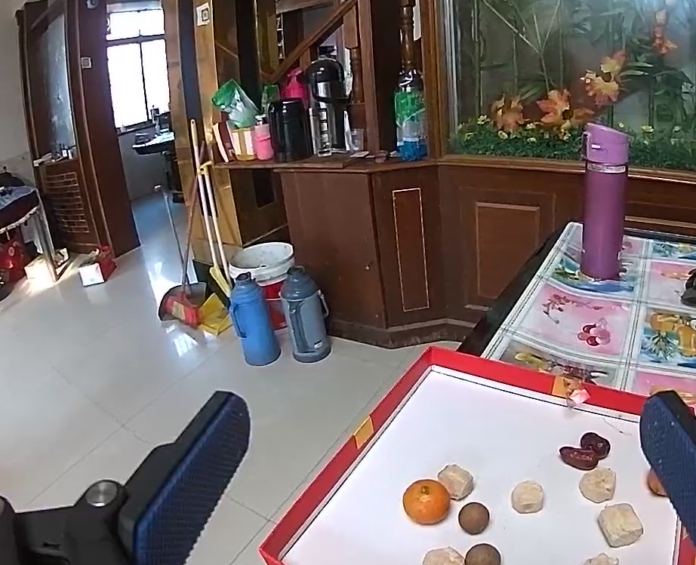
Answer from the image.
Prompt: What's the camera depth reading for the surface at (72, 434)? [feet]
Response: The z-distance from the camera to the surface at (72, 434) is 5.0 ft.

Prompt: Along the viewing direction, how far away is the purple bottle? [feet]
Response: Looking through the camera, the purple bottle is about 1.8 ft away.

